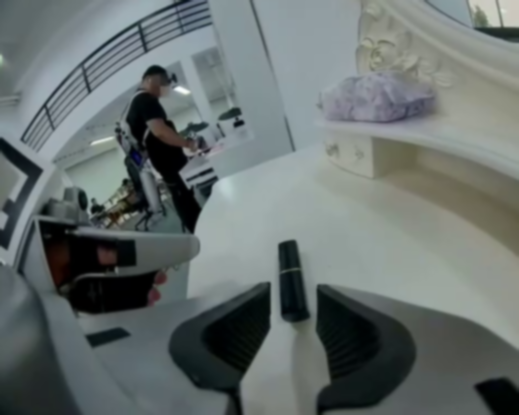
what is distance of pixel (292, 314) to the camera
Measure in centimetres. 10.4
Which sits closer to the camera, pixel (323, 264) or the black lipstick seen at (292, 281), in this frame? black lipstick seen at (292, 281)
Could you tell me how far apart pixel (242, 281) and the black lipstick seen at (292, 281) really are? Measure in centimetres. 6.6
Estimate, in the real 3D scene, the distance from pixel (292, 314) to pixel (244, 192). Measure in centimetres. 27.2
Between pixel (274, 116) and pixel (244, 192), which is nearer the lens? pixel (244, 192)
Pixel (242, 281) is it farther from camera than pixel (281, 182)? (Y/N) N
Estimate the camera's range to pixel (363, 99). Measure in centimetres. 16.4
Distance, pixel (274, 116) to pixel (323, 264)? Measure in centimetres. 108.8
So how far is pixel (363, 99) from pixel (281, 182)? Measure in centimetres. 20.5
